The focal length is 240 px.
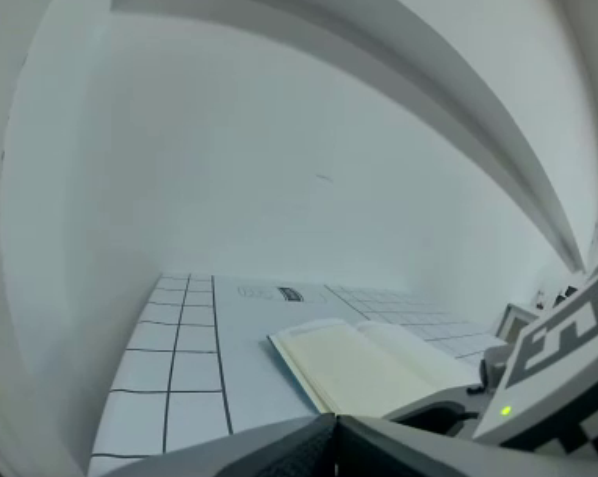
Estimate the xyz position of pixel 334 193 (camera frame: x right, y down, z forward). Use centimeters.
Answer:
(9.0, -12.1, 62.9)

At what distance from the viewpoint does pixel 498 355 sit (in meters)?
0.09

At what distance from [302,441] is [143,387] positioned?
0.20 meters

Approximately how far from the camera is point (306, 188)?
0.60 m

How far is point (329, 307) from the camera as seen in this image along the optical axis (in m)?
0.49

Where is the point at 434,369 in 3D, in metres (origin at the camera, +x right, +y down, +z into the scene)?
(0.187, 0.177, 0.258)

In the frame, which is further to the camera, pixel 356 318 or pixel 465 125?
pixel 465 125

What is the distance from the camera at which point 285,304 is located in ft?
1.51

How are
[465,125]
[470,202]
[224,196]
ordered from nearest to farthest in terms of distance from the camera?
1. [224,196]
2. [465,125]
3. [470,202]

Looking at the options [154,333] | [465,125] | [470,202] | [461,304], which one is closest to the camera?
[154,333]

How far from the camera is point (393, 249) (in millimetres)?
732

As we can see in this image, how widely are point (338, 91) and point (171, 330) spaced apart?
2.093 feet

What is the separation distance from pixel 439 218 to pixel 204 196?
757mm

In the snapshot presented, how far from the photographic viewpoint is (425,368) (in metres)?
0.26

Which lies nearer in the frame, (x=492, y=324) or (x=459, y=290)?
(x=459, y=290)

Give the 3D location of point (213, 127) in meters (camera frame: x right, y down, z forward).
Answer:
(-0.183, -0.242, 0.506)

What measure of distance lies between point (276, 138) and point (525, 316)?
182.8 centimetres

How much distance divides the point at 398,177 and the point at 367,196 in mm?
130

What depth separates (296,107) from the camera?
56.0 cm

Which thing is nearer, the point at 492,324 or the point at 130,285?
the point at 130,285

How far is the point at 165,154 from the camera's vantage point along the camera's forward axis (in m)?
0.48

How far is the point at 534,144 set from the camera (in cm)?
72.2

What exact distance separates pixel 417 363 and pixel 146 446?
0.33m
